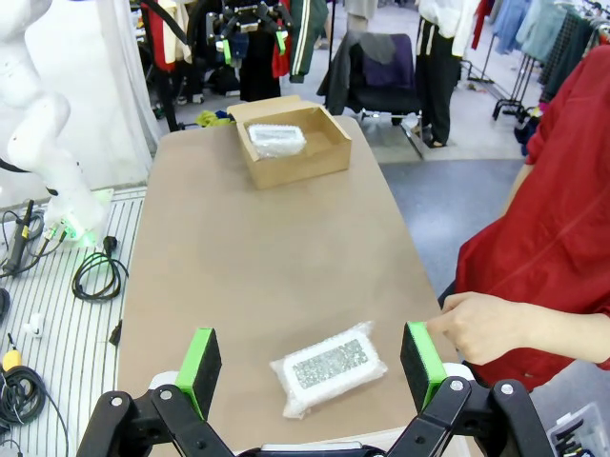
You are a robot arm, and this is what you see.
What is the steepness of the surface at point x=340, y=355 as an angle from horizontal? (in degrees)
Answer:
0 degrees
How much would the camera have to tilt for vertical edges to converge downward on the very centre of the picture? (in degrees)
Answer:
41 degrees
